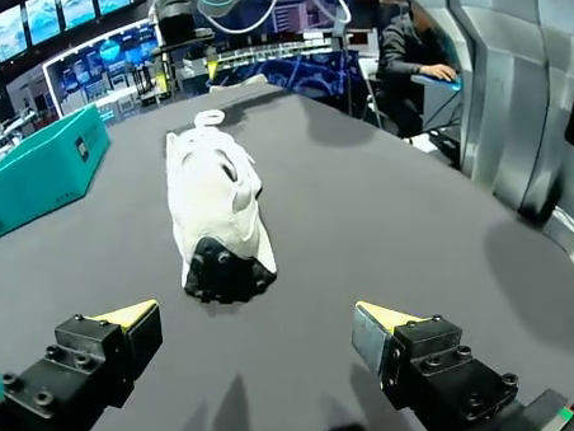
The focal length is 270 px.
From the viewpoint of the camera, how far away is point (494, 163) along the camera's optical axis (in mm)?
519

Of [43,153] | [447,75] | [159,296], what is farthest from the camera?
[447,75]

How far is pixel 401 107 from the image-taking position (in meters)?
1.40

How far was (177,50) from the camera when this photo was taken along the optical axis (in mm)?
430

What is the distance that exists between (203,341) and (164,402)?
6.5 cm

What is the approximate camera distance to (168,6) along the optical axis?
1.117 feet

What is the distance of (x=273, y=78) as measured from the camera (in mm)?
2455

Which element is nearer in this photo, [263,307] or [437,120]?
[263,307]

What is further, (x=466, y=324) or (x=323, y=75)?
(x=323, y=75)

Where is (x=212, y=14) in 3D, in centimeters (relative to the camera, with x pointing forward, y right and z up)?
(53.1, -18.2, 51.7)

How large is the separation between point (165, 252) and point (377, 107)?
170.3 centimetres

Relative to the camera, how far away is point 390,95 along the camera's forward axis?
1.46 meters

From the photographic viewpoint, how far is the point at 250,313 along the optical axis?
0.22 meters

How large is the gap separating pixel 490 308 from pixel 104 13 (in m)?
6.07

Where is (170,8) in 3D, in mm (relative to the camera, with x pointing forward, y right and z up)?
(339, -200, 370)

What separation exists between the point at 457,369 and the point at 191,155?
21.8cm

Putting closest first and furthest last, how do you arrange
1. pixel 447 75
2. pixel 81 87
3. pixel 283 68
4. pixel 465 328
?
pixel 465 328
pixel 447 75
pixel 283 68
pixel 81 87

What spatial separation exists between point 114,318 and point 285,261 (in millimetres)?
200

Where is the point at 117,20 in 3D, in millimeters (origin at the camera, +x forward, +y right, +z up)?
(3330, -3153, 3713)

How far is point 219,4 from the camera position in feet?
1.61

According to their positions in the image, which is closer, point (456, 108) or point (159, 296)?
point (159, 296)

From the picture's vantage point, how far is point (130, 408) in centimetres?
14.6

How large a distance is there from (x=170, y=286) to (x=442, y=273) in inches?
10.65
